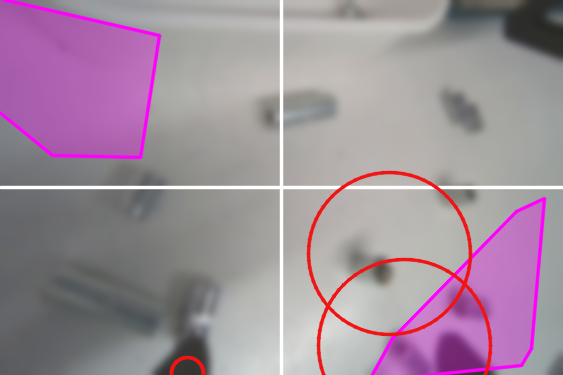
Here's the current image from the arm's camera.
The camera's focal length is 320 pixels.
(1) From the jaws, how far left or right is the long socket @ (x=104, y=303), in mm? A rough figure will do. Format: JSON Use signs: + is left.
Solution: {"left_mm": 84}
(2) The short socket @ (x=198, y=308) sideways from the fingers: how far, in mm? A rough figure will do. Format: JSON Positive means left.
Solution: {"left_mm": 48}
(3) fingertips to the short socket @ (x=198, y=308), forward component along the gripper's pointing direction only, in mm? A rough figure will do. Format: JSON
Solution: {"estimate_mm": 43}
